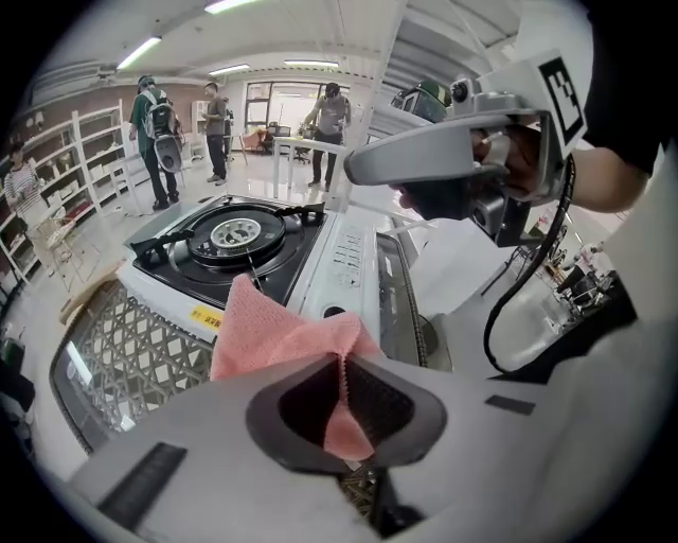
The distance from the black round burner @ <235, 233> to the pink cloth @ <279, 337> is 168 mm.
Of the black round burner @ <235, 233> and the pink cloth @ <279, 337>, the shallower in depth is the pink cloth.
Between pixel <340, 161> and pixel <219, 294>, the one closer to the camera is pixel <219, 294>.
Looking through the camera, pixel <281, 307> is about 125 mm away.
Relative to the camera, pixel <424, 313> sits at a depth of 763 mm.
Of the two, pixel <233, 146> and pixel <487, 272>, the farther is pixel <233, 146>.
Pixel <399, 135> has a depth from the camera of 69 mm.
